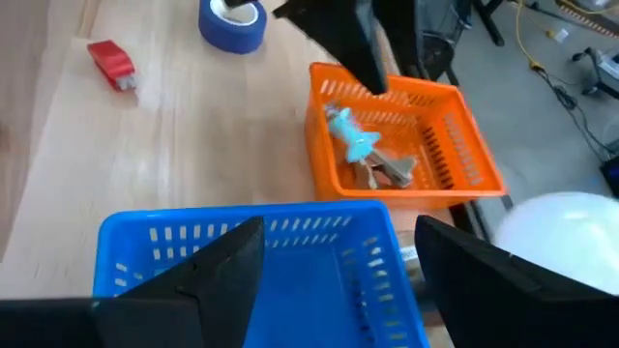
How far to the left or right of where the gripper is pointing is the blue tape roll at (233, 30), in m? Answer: Left 0.084 metres.
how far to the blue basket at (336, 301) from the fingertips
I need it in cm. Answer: Approximately 12.2 centimetres.
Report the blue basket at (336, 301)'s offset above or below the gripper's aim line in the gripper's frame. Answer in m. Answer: Down 0.099 metres.
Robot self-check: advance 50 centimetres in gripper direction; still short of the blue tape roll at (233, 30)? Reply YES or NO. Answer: NO.
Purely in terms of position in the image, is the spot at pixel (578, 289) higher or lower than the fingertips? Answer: Lower.
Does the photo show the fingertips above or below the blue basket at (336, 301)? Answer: Above.
